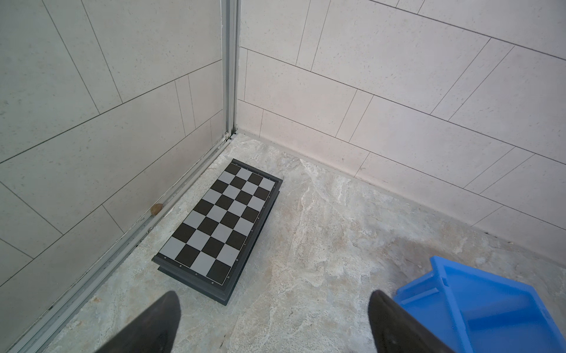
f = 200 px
1. More than 30 centimetres wide: is that true of the chessboard? Reply YES or NO.
NO
2. How far away does the chessboard sit from the point where this was shot in cm? Roughly is fine. Use a full sentence.
The distance between the lens and the chessboard is 30 centimetres.
3. Looking at this picture, how long is the chessboard in cm? Roughly is fine. Use a full sentence.
A ruler laid along the chessboard would read about 23 centimetres.
